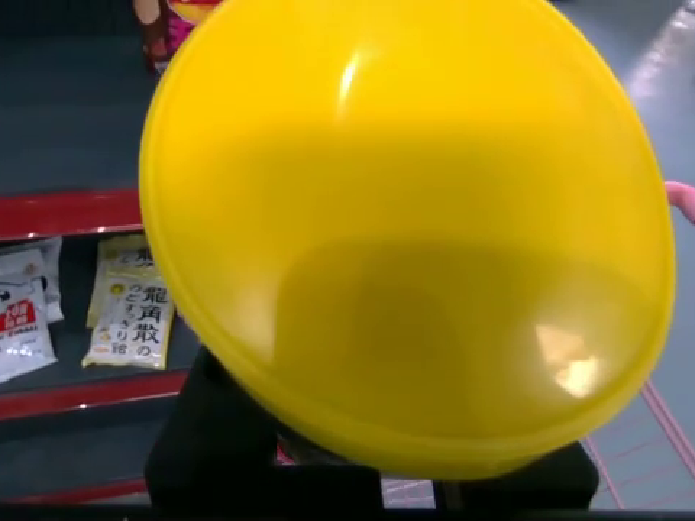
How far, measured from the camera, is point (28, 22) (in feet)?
1.867

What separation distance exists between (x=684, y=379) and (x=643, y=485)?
450 mm

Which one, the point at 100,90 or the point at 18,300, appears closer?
the point at 100,90

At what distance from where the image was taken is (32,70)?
53.1cm

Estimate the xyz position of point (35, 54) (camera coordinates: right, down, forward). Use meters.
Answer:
(-0.388, -0.257, 0.555)

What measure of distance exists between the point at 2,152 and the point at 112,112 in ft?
0.380

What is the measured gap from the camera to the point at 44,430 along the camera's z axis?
103.1 centimetres

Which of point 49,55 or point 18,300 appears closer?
point 49,55

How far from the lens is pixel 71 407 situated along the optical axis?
729 mm

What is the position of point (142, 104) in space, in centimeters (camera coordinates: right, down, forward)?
(-23.0, -17.3, 51.1)

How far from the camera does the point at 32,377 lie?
2.340ft

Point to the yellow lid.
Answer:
(423, 217)

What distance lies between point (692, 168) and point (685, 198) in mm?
2079

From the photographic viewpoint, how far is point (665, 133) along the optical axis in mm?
2443

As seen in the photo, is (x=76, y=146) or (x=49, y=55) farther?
(x=49, y=55)

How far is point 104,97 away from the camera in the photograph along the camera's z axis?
1.676ft

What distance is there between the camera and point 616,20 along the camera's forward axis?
10.624 ft

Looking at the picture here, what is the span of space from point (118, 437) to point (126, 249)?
0.483 meters
